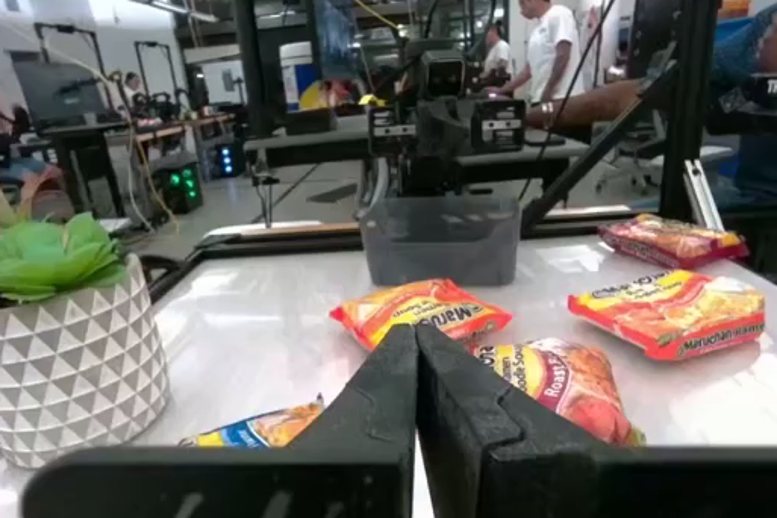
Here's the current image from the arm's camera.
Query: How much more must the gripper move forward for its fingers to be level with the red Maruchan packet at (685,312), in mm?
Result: 280 mm
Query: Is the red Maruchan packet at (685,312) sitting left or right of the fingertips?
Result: Right
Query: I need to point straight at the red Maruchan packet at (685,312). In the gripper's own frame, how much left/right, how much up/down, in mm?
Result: Right 255 mm; down 119 mm
